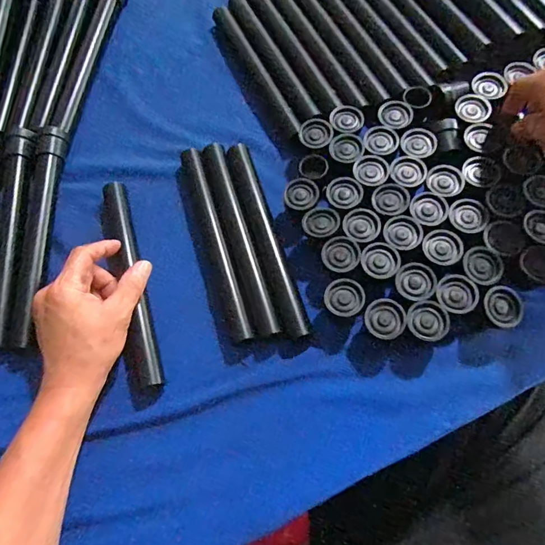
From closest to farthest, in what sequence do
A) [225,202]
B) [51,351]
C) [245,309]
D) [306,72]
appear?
[51,351]
[245,309]
[225,202]
[306,72]

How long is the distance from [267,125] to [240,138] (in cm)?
3.4

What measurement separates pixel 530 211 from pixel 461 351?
5.78 inches

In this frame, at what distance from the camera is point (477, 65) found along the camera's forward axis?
18.16 inches

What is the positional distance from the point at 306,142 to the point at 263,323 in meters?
0.20

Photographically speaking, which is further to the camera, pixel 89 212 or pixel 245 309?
pixel 89 212

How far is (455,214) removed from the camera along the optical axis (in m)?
0.40

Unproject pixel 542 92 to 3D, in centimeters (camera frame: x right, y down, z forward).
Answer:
(22.3, -14.9, 35.4)

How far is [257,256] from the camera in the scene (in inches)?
16.56

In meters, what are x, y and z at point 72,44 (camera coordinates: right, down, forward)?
(-0.252, -0.287, 0.541)

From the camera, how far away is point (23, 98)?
50.8 centimetres

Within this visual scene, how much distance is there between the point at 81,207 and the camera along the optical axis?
1.545 feet

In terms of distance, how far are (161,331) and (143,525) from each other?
0.16 metres

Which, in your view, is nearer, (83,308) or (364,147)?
(83,308)

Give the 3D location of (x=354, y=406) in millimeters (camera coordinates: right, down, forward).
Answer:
(72, 118, 380)

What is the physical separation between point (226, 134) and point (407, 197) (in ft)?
0.72

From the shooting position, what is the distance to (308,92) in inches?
18.97

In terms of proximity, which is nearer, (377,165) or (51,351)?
(51,351)

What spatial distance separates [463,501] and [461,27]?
0.51 metres

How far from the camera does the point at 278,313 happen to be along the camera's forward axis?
398 millimetres

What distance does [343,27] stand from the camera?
20.13 inches

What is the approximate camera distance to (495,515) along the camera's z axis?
420mm

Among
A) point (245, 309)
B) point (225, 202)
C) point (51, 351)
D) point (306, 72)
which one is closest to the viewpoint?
point (51, 351)
